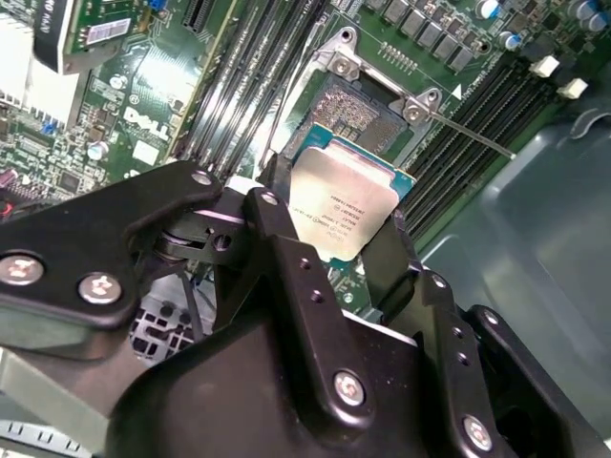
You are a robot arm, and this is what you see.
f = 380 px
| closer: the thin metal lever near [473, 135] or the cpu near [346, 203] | cpu |
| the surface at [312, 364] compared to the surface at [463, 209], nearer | surface at [312, 364] |
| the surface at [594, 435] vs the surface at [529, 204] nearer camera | surface at [594, 435] |
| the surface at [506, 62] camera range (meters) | 0.189 |
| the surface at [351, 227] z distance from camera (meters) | 0.152 |
